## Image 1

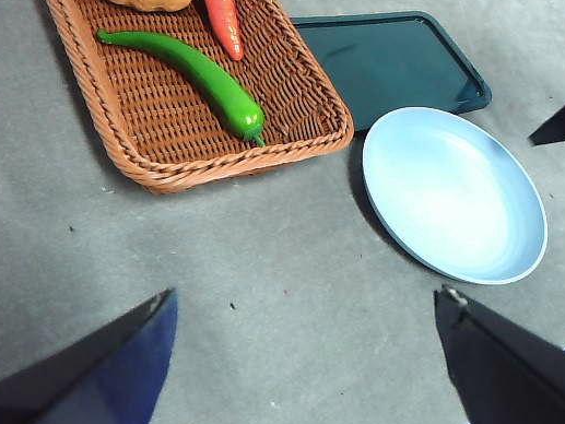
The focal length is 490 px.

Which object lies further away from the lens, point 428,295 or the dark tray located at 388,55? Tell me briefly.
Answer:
It would be the dark tray located at 388,55.
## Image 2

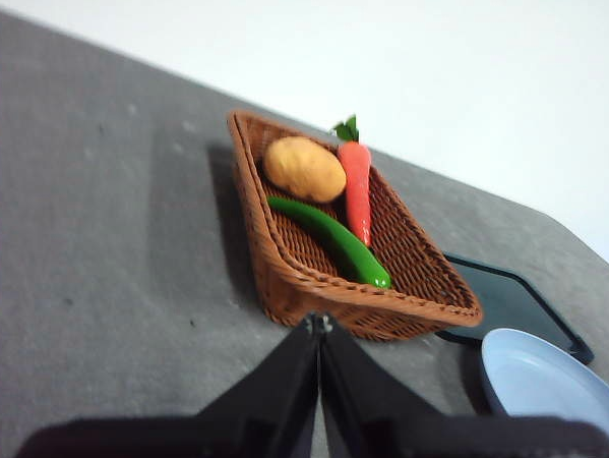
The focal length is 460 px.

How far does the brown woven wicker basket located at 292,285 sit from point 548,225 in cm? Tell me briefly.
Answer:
I'd say 95.9 centimeters.
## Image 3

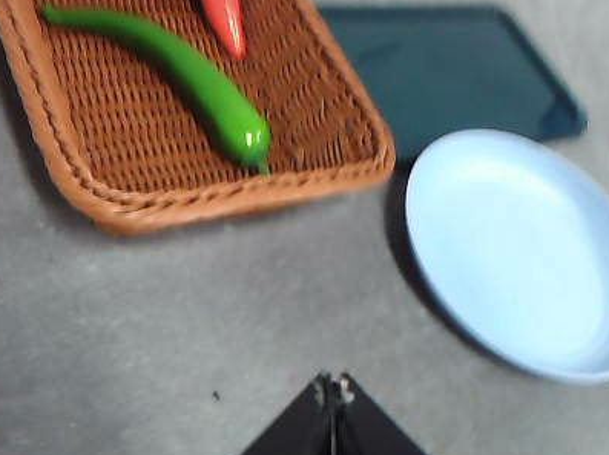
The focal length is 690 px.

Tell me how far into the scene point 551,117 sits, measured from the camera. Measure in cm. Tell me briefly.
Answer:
Somewhere near 60.0 centimeters.
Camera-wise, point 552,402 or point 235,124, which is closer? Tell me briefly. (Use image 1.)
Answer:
Point 552,402 is the nearer one.
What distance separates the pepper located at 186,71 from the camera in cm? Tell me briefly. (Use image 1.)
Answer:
Roughly 42.9 centimeters.
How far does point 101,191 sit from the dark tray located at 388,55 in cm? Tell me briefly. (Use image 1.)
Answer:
37.0 centimeters
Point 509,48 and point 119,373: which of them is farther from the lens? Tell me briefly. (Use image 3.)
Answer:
Point 509,48.
